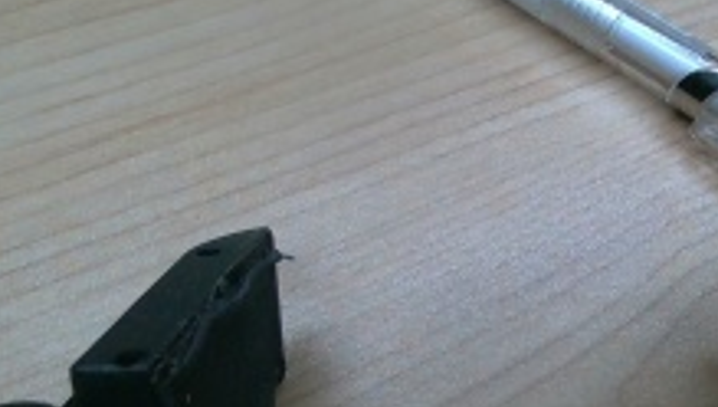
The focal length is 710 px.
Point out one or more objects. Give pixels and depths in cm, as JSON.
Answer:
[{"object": "pen", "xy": [706, 90], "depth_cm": 11.6}]

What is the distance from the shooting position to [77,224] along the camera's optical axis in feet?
0.407

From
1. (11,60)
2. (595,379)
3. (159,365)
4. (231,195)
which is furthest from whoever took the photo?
(11,60)

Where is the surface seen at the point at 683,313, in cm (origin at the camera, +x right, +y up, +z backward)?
(5.0, -1.7, -10.4)

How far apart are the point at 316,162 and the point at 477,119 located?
3.0 cm

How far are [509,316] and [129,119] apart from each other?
7.7 centimetres

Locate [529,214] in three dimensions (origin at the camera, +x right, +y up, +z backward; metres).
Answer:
(0.029, -0.002, -0.116)

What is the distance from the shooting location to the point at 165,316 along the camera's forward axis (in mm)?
73

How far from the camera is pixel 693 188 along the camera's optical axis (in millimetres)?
116

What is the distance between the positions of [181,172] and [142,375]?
0.224 feet

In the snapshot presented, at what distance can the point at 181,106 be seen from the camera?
0.445 ft

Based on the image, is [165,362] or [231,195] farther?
[231,195]

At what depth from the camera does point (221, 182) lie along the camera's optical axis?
0.126 m

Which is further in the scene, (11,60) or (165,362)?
(11,60)

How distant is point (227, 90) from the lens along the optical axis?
0.448ft

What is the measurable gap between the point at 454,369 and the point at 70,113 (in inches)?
3.32

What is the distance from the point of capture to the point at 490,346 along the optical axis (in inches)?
4.13

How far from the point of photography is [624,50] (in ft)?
0.409
